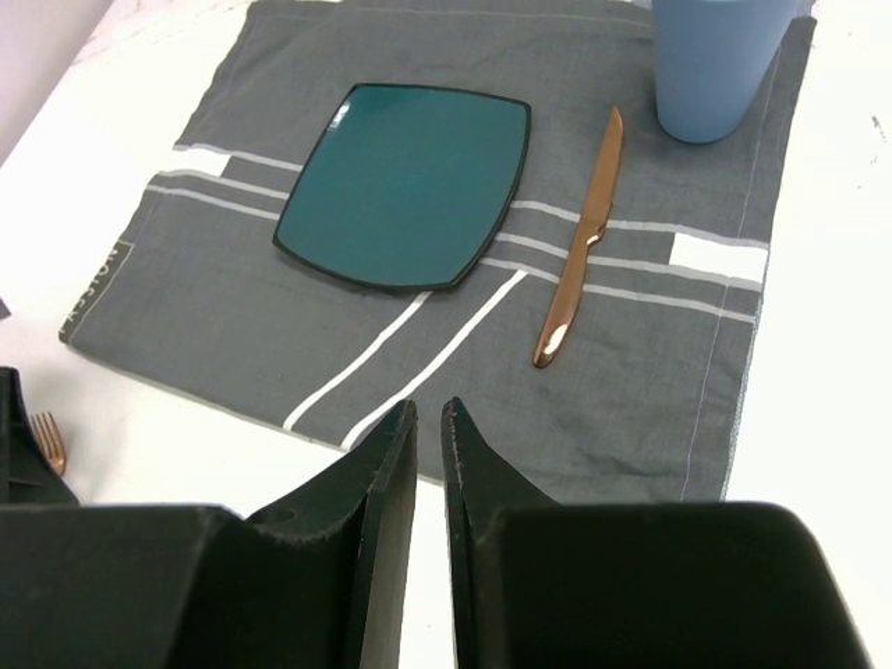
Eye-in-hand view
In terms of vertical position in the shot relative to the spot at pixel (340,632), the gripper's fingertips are further up.
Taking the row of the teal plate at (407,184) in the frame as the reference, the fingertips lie below it.
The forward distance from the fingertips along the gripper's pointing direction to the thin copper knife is 24 centimetres.
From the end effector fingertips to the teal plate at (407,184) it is 32 centimetres.
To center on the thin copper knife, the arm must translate right.
